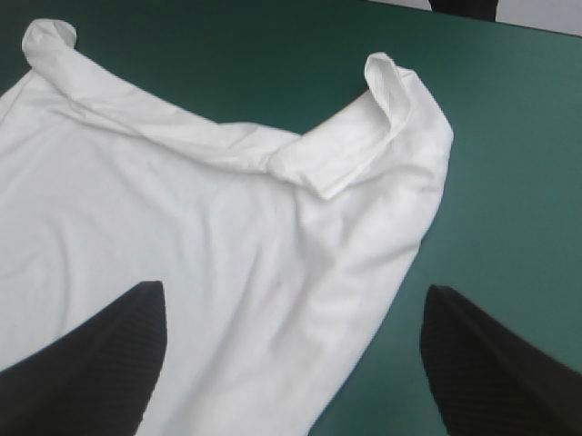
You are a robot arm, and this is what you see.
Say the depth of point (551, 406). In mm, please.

Approximately 68 millimetres.

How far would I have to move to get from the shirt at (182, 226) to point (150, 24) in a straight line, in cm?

Approximately 26.4 centimetres.

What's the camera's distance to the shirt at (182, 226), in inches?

Approximately 17.0 inches.

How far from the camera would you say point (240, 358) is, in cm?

Approximately 38.1 centimetres.

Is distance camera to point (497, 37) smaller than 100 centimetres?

Yes.

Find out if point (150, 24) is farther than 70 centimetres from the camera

No.

